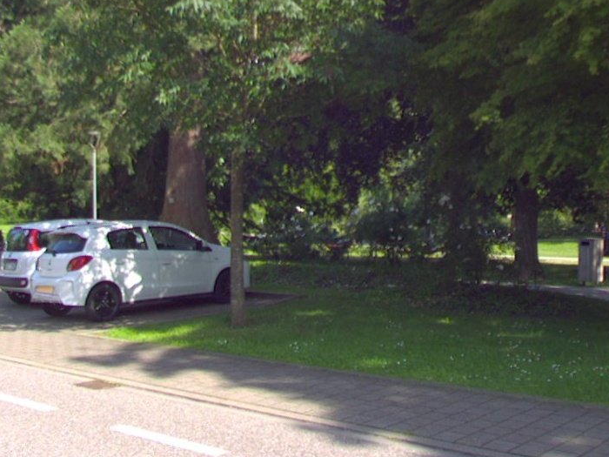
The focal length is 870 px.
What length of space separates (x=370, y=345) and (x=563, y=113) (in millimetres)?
3289

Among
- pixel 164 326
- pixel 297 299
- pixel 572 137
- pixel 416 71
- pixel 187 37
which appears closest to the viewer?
pixel 572 137

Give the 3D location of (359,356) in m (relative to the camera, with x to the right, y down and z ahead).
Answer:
(0.57, 1.29, 9.05)

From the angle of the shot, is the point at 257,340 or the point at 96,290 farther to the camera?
the point at 96,290

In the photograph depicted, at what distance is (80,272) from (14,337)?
1362 millimetres

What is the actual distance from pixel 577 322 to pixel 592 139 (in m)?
4.22

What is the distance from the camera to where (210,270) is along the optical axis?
14.6 meters

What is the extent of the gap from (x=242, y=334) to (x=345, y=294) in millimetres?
4287

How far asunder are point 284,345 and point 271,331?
1249 mm

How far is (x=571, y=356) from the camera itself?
29.5 ft

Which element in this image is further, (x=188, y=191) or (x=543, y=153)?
(x=188, y=191)

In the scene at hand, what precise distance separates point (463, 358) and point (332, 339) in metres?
1.89

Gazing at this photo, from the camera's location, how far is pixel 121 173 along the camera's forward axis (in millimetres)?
38092

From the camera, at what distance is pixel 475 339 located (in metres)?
10.1

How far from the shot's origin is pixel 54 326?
1286 centimetres

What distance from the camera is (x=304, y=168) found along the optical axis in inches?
1036

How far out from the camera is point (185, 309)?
14.6 meters

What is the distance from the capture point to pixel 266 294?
15462 millimetres

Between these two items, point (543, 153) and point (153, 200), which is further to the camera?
point (153, 200)

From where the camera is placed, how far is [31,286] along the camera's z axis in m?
13.6

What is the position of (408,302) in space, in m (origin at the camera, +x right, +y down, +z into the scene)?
(1.67, 1.15, 13.94)

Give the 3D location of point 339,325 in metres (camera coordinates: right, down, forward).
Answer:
(0.47, 1.26, 11.63)

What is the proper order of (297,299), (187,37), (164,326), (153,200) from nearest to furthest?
(187,37) → (164,326) → (297,299) → (153,200)
